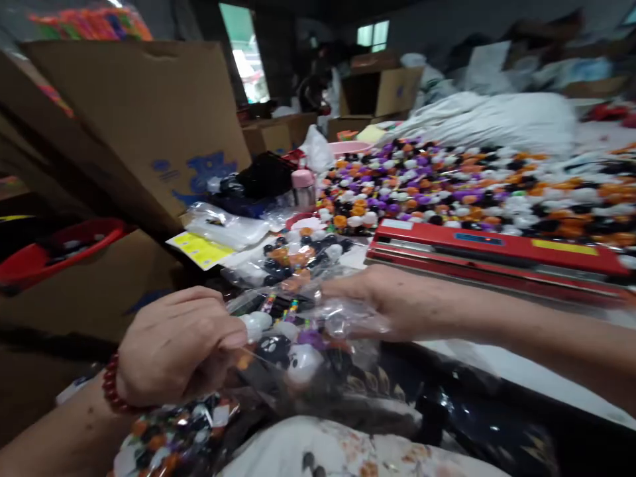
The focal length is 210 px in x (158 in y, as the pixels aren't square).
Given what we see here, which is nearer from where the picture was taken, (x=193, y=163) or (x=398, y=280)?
(x=398, y=280)

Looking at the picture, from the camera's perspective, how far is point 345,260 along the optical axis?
22.60 inches

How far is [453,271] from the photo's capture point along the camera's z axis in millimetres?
481

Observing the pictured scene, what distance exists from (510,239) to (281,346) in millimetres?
566

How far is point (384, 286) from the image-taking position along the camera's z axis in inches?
6.49

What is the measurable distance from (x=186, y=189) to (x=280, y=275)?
0.59 meters

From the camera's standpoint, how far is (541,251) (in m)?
0.47

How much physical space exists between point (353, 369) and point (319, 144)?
999 millimetres

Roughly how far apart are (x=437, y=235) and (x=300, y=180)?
42.6 centimetres

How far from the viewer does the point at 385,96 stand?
189.4 centimetres

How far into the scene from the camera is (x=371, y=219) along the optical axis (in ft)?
1.89

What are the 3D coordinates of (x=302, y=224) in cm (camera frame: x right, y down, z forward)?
(-5.4, -6.5, 72.3)

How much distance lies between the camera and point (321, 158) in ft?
3.00

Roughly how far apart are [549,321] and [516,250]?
416mm

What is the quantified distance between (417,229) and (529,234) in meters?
0.33

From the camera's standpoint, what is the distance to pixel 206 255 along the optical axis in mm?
645

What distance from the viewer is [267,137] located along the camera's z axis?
220.0cm

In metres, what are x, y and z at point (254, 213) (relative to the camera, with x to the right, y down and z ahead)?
(-0.221, -0.112, 0.711)

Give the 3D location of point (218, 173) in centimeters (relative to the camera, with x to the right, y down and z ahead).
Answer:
(-38.0, -33.0, 77.7)
